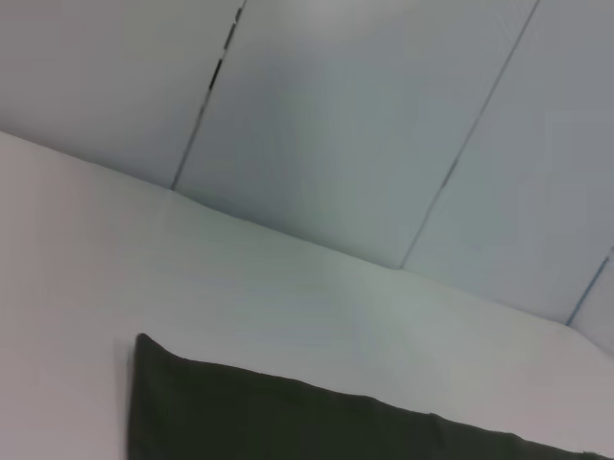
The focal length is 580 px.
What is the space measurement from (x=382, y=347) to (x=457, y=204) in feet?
1.299

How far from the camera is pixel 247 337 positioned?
0.523 meters

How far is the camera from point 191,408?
1.291ft

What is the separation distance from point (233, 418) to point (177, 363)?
0.209 ft

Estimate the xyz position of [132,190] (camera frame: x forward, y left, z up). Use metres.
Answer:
(0.771, 0.221, 0.058)

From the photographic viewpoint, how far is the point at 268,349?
52.0 centimetres

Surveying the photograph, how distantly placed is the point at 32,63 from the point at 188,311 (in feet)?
1.400

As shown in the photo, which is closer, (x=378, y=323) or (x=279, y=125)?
(x=378, y=323)

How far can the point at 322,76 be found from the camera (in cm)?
82.6

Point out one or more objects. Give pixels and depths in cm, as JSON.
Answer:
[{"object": "shirt", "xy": [289, 421], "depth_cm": 42.7}, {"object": "pale panelled wall", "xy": [384, 115], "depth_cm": 86.6}]

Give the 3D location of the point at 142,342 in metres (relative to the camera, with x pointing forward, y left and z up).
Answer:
(0.439, 0.119, -0.081)

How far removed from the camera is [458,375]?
2.139ft

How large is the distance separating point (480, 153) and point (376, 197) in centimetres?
18.0

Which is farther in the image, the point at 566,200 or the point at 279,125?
the point at 566,200

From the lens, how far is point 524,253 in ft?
3.355

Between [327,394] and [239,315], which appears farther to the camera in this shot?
[239,315]

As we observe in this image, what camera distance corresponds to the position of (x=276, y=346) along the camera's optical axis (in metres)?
0.533

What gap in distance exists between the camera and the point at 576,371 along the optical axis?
85.6 centimetres
